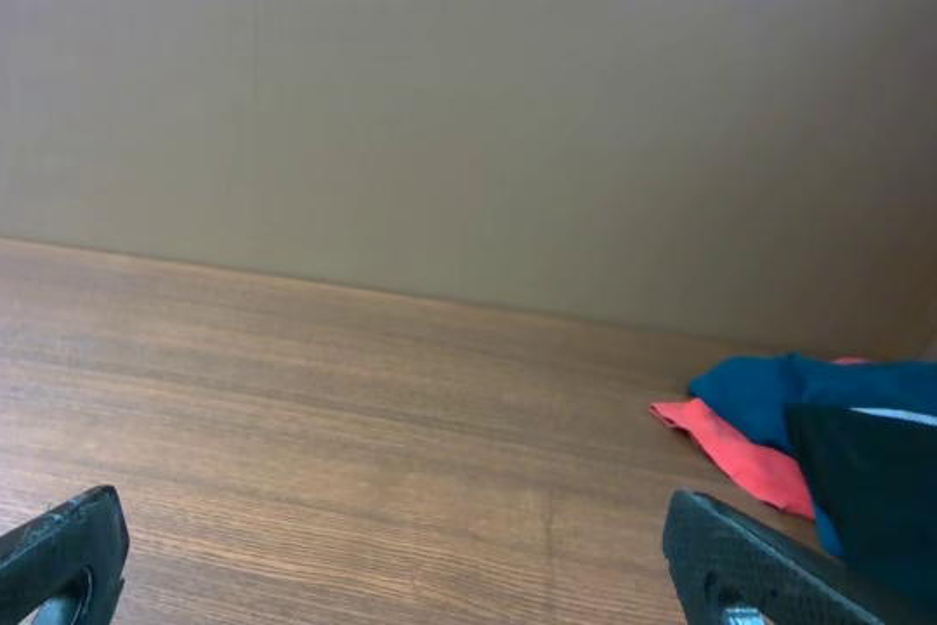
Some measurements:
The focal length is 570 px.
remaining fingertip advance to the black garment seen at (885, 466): 21 cm.
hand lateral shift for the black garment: Right by 30 cm.
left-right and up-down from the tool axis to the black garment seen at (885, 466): Right by 30 cm, down by 16 cm.
